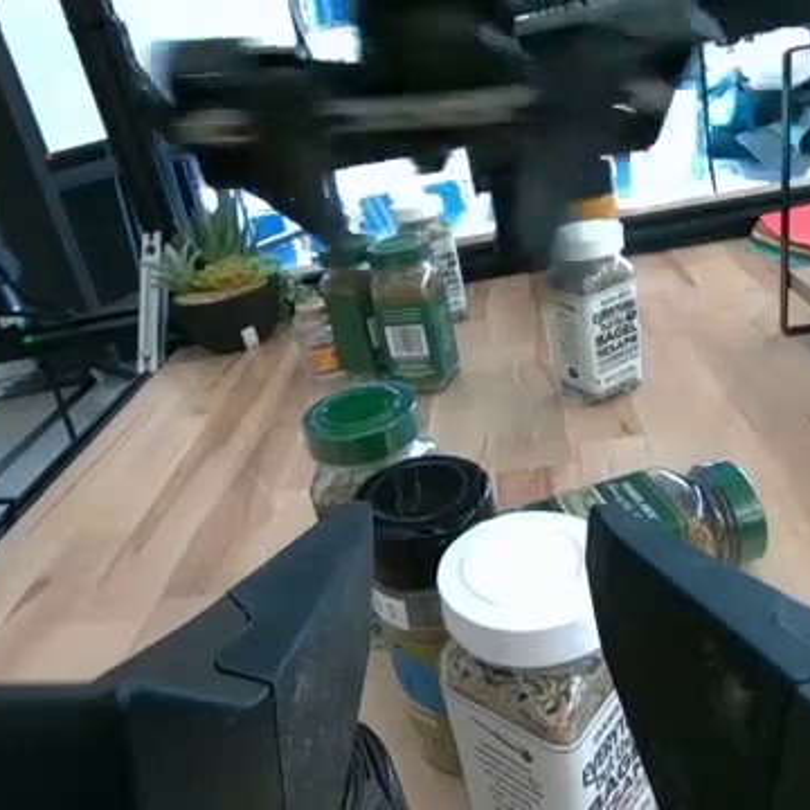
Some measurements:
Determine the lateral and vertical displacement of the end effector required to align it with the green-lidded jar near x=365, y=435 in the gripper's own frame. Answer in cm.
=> left 2.9 centimeters; down 4.4 centimeters
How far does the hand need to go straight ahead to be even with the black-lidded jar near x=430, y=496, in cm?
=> 10.3 centimeters
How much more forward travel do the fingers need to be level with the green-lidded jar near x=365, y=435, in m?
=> 0.145 meters
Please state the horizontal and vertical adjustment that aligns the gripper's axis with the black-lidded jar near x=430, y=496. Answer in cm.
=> left 0.6 centimeters; down 4.7 centimeters
